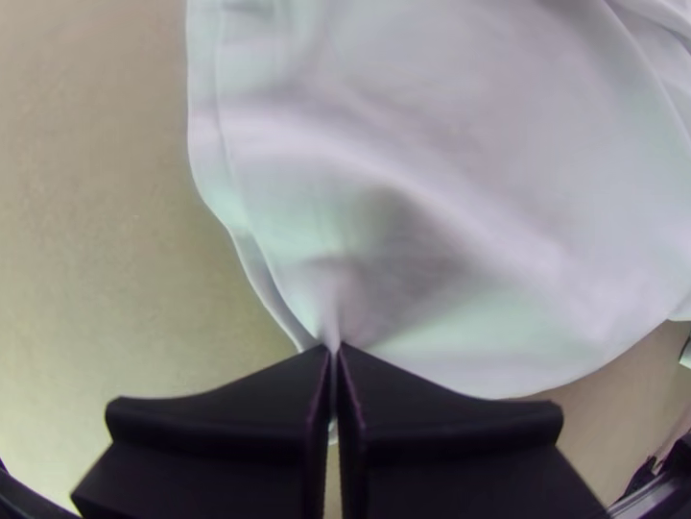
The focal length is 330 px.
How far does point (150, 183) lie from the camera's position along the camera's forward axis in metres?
0.106

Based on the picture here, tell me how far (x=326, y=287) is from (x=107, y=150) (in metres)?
0.104

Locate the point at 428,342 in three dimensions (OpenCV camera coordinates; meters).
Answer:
(0.033, 0.032, 0.125)

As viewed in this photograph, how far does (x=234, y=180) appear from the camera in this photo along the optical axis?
10.8 centimetres

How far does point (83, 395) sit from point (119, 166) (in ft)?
0.354

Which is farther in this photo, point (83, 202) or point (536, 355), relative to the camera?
point (536, 355)

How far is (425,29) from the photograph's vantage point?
0.364ft

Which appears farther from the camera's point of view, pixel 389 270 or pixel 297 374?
pixel 389 270

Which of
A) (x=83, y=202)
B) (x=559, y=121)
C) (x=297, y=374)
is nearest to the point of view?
(x=297, y=374)

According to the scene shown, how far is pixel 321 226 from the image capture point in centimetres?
11.3

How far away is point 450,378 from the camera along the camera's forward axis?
130 mm

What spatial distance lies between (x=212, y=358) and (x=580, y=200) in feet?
0.585

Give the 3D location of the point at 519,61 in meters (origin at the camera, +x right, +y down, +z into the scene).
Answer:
(0.081, -0.091, 0.118)

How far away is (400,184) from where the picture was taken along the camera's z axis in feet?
0.375

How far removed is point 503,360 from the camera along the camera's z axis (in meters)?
0.131

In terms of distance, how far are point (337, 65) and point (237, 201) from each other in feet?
0.205

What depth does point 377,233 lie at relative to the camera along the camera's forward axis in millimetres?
116

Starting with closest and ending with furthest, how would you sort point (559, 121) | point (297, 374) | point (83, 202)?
1. point (297, 374)
2. point (83, 202)
3. point (559, 121)

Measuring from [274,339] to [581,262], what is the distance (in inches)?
5.70

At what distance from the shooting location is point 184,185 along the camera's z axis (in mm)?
108

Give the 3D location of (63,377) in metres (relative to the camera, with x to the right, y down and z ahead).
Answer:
(-0.135, 0.056, 0.109)

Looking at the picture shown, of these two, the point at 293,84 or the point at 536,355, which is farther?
the point at 536,355

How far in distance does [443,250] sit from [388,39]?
86 mm
